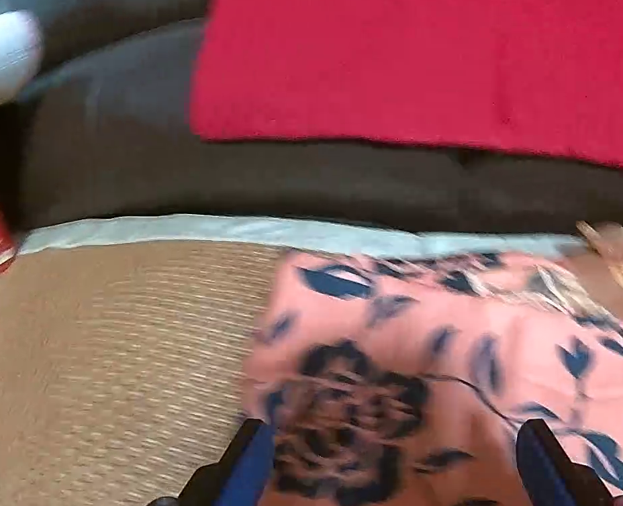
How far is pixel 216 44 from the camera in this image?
0.324m

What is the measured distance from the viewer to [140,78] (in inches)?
13.66

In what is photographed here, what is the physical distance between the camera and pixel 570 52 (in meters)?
0.250

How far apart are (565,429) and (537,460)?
0.082m

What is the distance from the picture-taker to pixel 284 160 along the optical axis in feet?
1.098

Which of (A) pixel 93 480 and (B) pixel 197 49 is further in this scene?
(B) pixel 197 49

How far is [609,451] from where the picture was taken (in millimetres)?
125

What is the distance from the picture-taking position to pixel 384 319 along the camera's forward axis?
193mm

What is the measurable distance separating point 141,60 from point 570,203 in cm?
40.6

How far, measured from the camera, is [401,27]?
0.285 m

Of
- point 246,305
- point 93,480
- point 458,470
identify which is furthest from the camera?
point 246,305

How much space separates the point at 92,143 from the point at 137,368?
10.18 inches

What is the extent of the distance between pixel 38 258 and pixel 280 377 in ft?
1.080

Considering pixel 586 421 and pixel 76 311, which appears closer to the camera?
pixel 586 421

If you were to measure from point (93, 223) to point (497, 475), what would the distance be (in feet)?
1.404

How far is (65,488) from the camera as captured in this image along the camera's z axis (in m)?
0.172

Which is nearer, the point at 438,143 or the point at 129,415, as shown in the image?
the point at 129,415

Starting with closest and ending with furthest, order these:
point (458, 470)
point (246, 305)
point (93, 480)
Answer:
point (458, 470) < point (93, 480) < point (246, 305)

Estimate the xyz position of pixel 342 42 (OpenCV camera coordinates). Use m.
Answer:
(0.017, -0.169, 0.299)

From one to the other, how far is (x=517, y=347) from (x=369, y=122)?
8.14 inches

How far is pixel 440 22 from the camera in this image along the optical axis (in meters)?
0.276

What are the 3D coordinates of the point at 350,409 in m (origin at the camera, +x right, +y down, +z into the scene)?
(0.015, 0.067, 0.167)

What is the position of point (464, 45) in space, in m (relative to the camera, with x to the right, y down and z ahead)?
(0.108, -0.165, 0.275)
